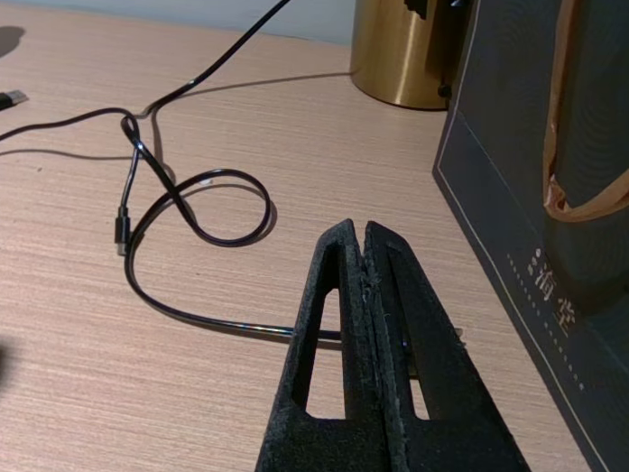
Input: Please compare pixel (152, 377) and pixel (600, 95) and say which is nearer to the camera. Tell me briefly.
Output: Looks like pixel (600, 95).
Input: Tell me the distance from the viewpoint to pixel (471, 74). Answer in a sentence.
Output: The depth is 35.5 cm.
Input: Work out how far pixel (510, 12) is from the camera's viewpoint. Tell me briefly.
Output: 30.3 cm.
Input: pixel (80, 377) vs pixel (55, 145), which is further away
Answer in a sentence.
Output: The more distant is pixel (55, 145).
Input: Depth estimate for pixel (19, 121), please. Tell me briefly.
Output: Maybe 45.0 cm.
